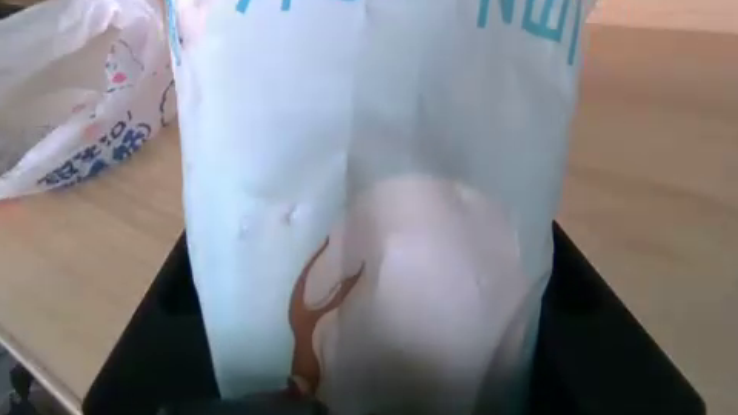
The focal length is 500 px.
The camera is separated from the surface at (113, 73) by 38 centimeters.
The image puts the surface at (128, 274) at a depth of 32 centimeters.
The distance between the lens and the surface at (86, 139) is 37 centimeters.
The surface at (686, 278) appears at a camera distance of 26 centimeters.
In the comparison between the surface at (49, 100) and the surface at (31, 202), the closer to the camera is the surface at (31, 202).
Along the camera's viewing axis, the surface at (100, 308) is 31 centimeters out.
